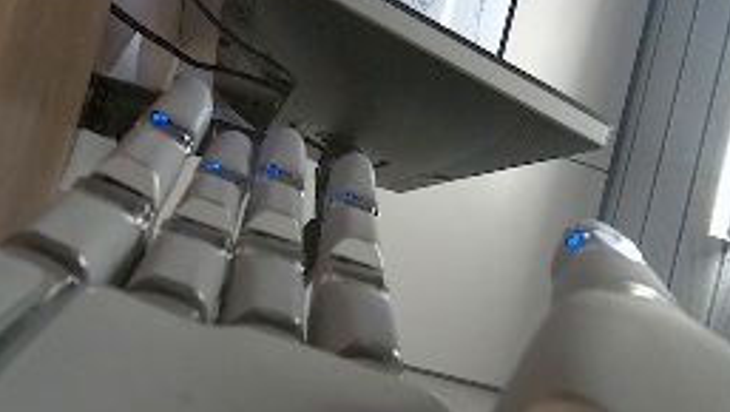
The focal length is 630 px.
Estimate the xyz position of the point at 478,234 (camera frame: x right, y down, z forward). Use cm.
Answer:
(43.7, 9.5, 236.7)

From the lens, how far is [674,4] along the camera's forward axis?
228.9 cm

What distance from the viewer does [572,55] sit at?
2.408 metres

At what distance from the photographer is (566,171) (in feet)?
7.923

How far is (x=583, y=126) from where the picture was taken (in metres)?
0.562

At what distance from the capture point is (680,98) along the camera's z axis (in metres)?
2.135

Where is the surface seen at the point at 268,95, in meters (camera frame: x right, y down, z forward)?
(-0.105, -0.115, 0.699)

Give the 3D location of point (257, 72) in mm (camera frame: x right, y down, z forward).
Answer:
(-113, -133, 673)

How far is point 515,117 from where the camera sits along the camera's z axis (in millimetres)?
578

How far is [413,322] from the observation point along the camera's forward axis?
2.349 meters

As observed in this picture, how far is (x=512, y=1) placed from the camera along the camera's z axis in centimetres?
202.9

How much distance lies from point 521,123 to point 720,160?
5.345ft

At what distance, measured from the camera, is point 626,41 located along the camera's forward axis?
244.0 cm
